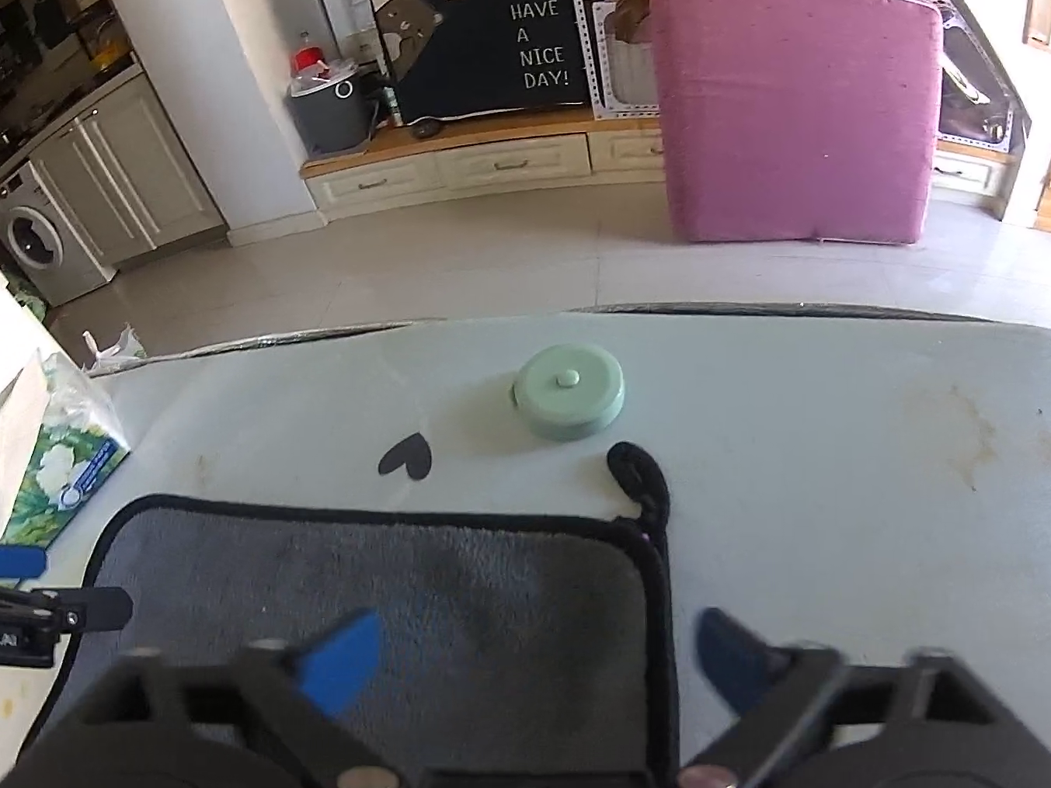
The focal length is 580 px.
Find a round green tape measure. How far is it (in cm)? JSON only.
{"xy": [569, 393], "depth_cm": 26.1}
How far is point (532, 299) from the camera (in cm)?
143.8
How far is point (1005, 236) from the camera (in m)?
1.349
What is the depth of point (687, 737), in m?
0.183
